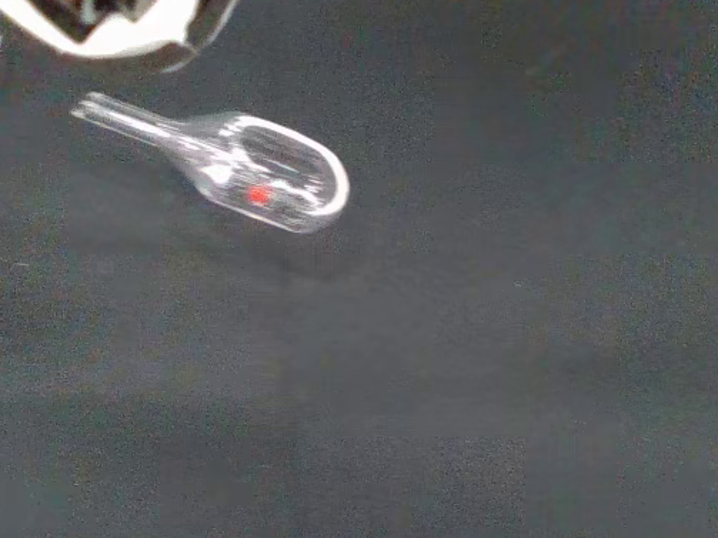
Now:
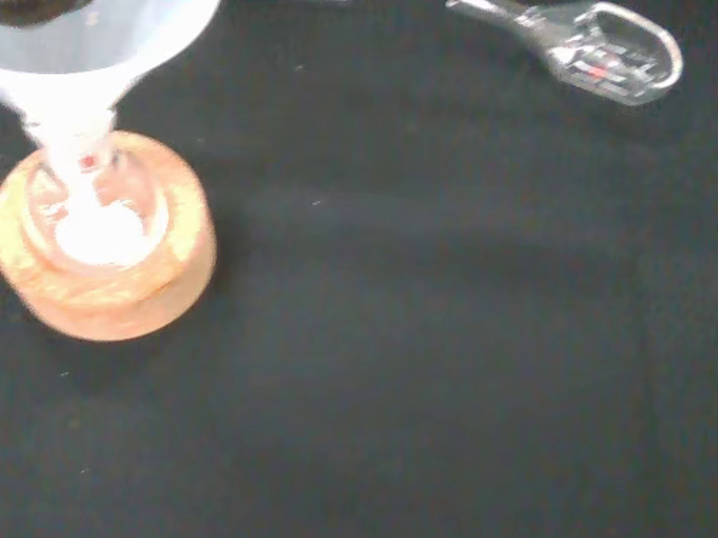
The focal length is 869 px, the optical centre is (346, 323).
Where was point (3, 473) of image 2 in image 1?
out of view
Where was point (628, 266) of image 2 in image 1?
[286, 430]
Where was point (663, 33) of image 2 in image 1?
[324, 151]
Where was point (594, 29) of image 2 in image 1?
[247, 146]
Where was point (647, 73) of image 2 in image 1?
[312, 197]
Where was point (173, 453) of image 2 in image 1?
out of view
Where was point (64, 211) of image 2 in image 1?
out of view
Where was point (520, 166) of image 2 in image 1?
[159, 310]
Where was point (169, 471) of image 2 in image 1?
out of view
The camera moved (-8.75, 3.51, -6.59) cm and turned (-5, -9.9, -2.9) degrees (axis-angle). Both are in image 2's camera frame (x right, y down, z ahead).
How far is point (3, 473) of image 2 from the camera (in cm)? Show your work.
Match in image 1: out of view, so can't triangulate
Estimated depth ≈ 31.7 cm
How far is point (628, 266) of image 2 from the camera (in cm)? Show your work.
Match in image 1: (286, 430)
Lens distortion: small
With the camera's turn undone = (286, 430) rotated by (5, 9.9, 2.9) degrees = (433, 354)
Shift in x = 433 − 628 = -195 px
Pixels from centre = 433 − 346 = 87 px
Depth = (focal length × move right − pixels from centre × move ahead) / shift = (869 × (-8.75) − 87 × (-6.59)) / (-195) = (-7603.75 − (-573.33)) / (-195) = -7030.42 / (-195) = 36.1 cm
